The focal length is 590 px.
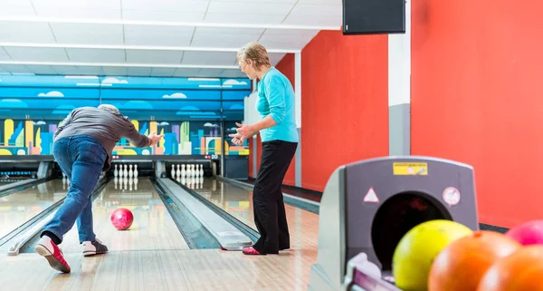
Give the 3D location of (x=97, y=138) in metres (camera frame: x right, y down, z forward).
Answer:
(-0.84, -0.03, 2.83)

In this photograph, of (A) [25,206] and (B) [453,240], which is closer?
(B) [453,240]

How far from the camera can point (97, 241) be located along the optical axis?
3.12m

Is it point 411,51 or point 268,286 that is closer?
point 268,286

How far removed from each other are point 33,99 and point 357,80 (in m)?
7.09

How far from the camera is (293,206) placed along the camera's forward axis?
609 cm

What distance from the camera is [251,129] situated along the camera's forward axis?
284 centimetres

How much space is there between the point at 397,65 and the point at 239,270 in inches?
127

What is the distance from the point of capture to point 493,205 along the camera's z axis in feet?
12.8

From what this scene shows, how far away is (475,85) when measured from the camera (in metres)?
4.04

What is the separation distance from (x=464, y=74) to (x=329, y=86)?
3318 millimetres

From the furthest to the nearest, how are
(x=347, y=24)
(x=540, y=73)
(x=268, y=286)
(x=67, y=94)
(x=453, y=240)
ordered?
1. (x=67, y=94)
2. (x=347, y=24)
3. (x=540, y=73)
4. (x=268, y=286)
5. (x=453, y=240)

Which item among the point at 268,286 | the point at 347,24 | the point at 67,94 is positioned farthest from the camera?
the point at 67,94

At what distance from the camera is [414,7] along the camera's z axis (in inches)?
197

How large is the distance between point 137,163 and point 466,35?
8444 mm

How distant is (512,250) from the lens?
0.96m

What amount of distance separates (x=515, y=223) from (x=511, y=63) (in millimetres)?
993

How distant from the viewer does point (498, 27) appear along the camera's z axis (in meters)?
3.81

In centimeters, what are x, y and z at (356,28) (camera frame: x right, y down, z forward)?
(67, -93, 465)

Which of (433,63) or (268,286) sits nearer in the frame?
(268,286)

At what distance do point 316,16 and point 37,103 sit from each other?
658cm

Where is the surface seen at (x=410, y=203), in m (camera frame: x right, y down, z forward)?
(0.33, 0.14, 1.39)

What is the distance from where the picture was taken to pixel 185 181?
10352mm
